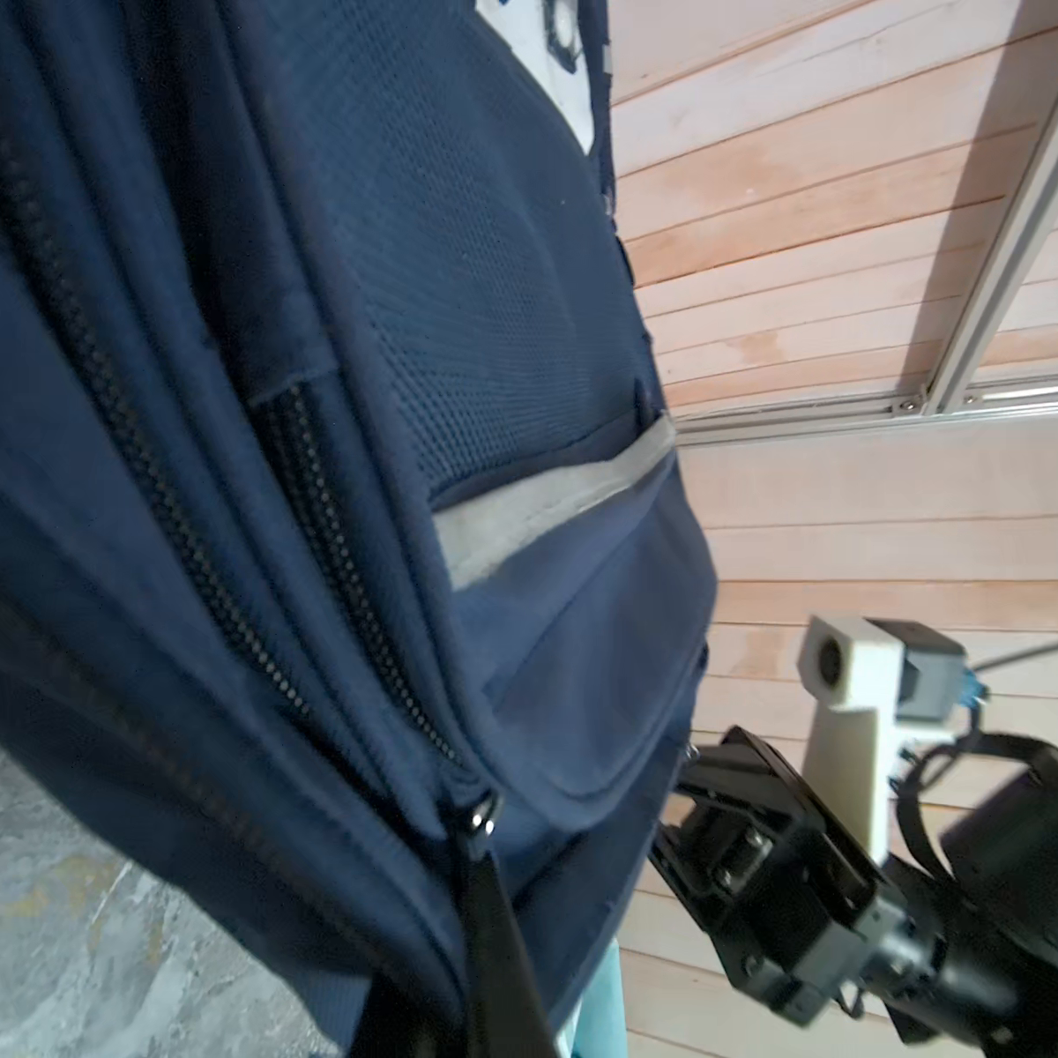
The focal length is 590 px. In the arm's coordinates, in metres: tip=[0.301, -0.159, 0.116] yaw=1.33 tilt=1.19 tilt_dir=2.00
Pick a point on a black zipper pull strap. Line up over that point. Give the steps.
Black zipper pull strap: at (488, 915)
Going straight down, the gripper lands at: (48, 807)
Error right in the picture ≈ -0.014 m (as if seen from straight overhead; perspective puts the point's pixel right of the landing spot)
Error up in the picture ≈ 0.004 m
Picture right, in the arm's axes = (cos(yaw), sin(yaw)) = (cos(1.33), sin(1.33)) = (0.238, 0.971)
Picture up, in the arm's axes = (-sin(yaw), cos(yaw)) = (-0.971, 0.238)
Move = error right × picture right + error up × picture up = -0.014 × (0.238, 0.971) + 0.004 × (-0.971, 0.238) = (-0.007, -0.013) m
Goal = tip + move = (0.301, -0.159) + (-0.007, -0.013) = (0.294, -0.172) m
Distance to move = √((-0.007)² + (-0.013)²) = 0.015 m
Lined up to begin with (within 0.02 m)? 0.015 < 0.02, so yes
